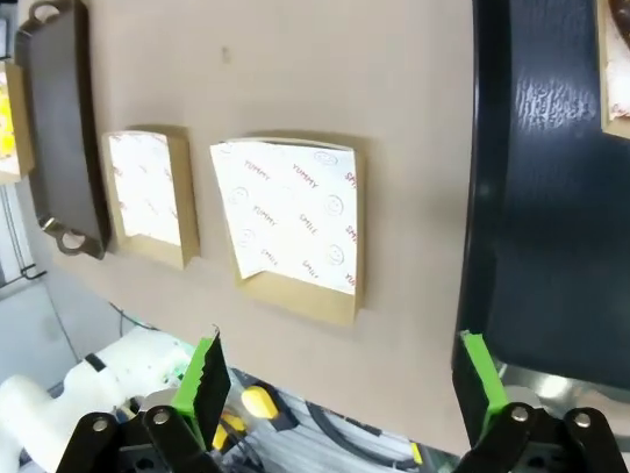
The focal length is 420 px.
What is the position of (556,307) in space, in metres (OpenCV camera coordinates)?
(0.164, 0.049, 0.253)

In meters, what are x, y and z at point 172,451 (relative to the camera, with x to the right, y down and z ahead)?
(-0.031, 0.047, 0.080)

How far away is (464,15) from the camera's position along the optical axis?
0.23 meters

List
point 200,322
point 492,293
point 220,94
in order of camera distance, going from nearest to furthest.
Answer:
1. point 492,293
2. point 220,94
3. point 200,322

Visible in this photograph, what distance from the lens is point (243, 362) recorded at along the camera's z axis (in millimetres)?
476

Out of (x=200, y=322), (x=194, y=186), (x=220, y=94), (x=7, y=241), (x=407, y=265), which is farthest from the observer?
(x=7, y=241)

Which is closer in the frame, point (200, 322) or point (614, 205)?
point (614, 205)

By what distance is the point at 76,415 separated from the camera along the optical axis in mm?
627

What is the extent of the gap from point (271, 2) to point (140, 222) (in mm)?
305

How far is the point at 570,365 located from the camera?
25.9cm

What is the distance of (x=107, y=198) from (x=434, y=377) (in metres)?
0.47

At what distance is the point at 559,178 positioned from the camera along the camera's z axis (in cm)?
22.7

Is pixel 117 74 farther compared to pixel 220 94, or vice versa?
pixel 117 74

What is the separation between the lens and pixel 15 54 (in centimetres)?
58.4

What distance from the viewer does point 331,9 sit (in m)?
0.28

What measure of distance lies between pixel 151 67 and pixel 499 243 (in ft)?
1.24

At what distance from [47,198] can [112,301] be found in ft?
0.81

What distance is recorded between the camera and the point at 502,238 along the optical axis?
0.858 feet

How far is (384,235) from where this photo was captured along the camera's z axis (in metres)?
0.32

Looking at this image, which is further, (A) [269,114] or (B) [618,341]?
(A) [269,114]

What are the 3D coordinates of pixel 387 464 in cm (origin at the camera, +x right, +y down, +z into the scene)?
(11.4, 37.2, 61.3)

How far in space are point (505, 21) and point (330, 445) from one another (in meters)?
0.69

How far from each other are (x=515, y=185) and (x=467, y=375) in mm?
172
